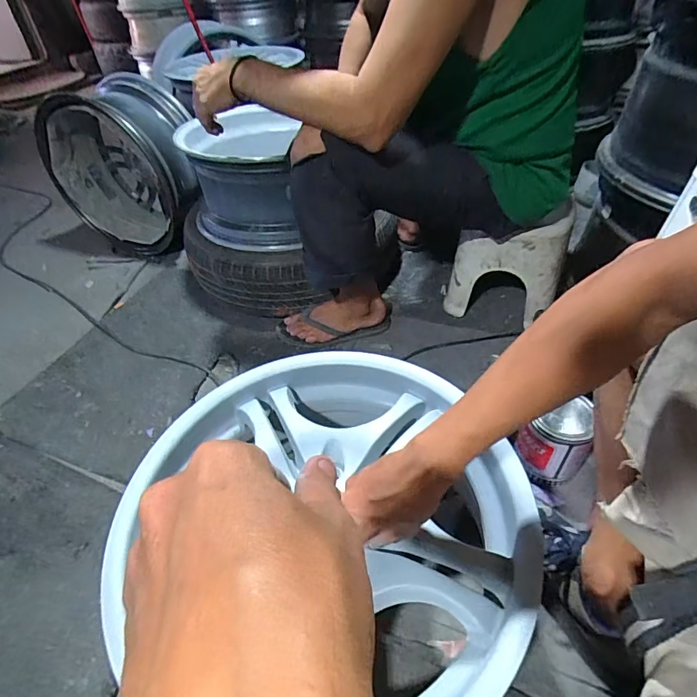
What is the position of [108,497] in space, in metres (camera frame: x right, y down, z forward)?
(-0.405, 0.252, 0.741)

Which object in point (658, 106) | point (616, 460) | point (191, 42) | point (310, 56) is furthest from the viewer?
point (310, 56)

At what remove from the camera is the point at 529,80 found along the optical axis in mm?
639

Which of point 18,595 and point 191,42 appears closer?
point 18,595

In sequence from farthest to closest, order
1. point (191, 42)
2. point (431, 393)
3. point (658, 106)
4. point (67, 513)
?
point (191, 42)
point (658, 106)
point (67, 513)
point (431, 393)

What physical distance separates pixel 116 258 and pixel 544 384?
1231 mm

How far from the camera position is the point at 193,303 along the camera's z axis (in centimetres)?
111.9

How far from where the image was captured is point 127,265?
3.945ft

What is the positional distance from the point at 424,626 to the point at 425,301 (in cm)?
69.0

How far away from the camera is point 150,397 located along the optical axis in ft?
2.97

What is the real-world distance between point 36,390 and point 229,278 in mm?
463

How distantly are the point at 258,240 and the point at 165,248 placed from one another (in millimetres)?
407

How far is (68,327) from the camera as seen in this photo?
105.2 cm

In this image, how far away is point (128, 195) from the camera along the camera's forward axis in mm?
1319

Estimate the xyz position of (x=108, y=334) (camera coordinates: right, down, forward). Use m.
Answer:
(-0.562, -0.033, 1.027)

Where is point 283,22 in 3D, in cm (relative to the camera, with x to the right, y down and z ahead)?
(-30.2, -151.3, 203.8)

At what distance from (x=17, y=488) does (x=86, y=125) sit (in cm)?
98.0

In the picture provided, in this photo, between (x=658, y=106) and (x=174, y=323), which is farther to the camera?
(x=174, y=323)

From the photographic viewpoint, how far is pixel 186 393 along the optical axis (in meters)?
0.91

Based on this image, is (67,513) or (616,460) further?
(67,513)

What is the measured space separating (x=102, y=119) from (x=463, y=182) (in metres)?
0.82

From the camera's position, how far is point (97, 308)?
3.605 ft

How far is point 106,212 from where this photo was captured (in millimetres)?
1269
